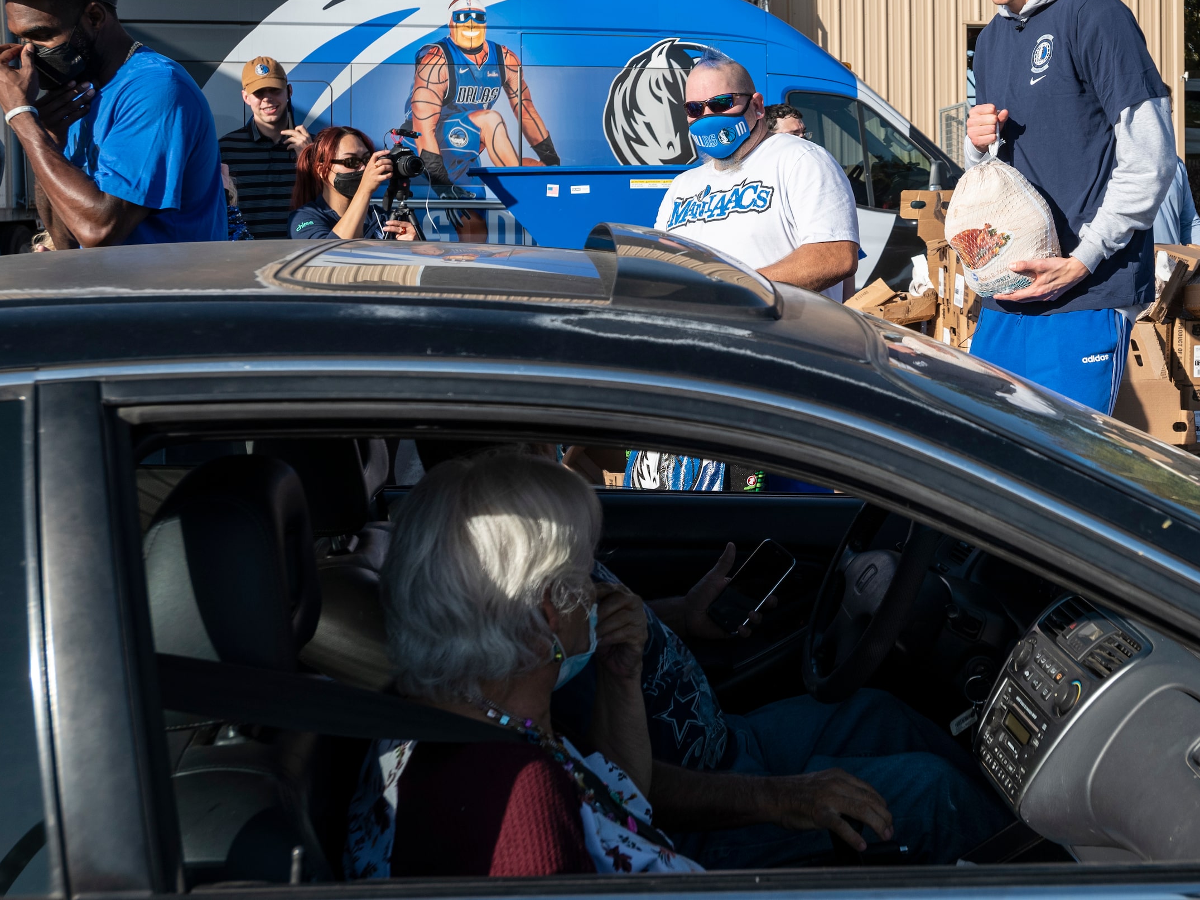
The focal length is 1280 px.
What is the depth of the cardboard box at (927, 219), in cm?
580.9
